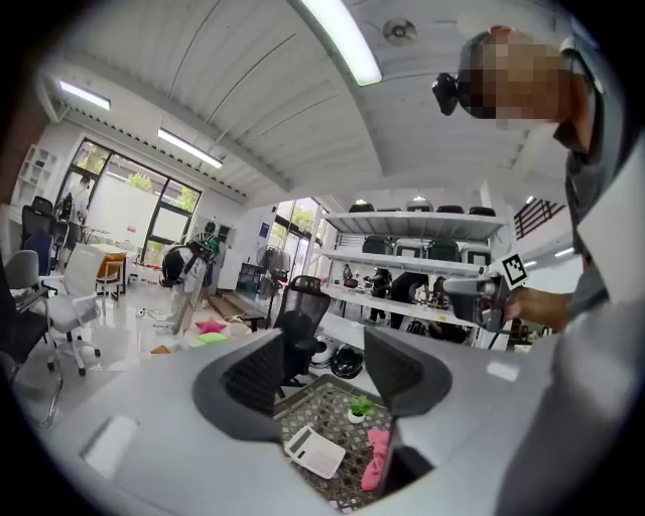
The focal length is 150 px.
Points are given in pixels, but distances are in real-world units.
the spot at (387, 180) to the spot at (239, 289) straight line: 14.0 feet
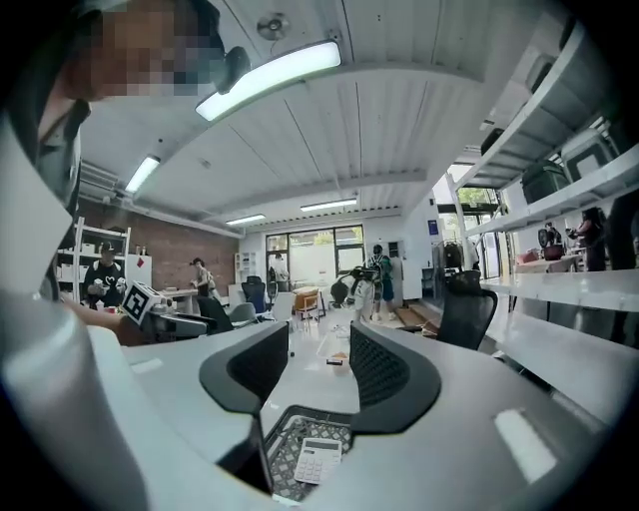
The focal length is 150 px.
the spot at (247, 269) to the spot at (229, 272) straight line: 2.3 feet
